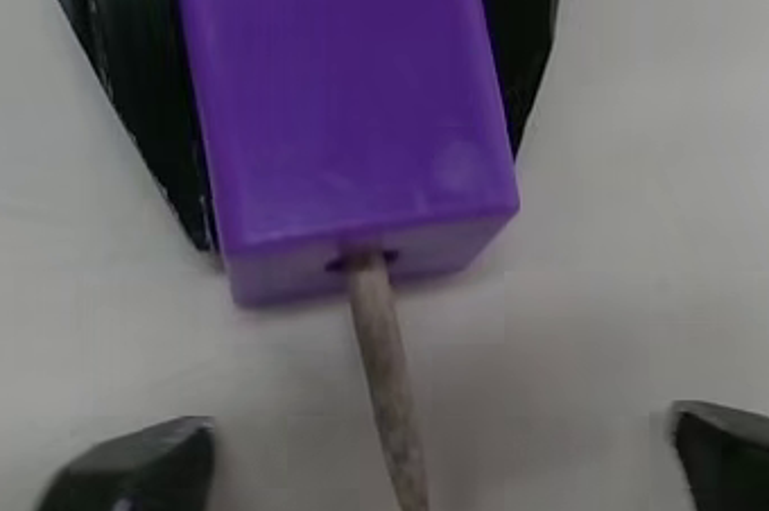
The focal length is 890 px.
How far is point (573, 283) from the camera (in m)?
0.107
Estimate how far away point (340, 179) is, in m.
0.084
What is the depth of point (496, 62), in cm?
9.8
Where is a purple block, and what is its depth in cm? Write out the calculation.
Position in the image: (351, 114)
Edge pixels: (204, 133), (496, 85)
Size in pixels = sqrt((496 - 204)^2 + (133 - 85)^2) = 296 px
Real size ≈ 2.9 cm
Depth = focal length * real size / size in pixels = 890 * 2.9 / 296 = 8.7 cm
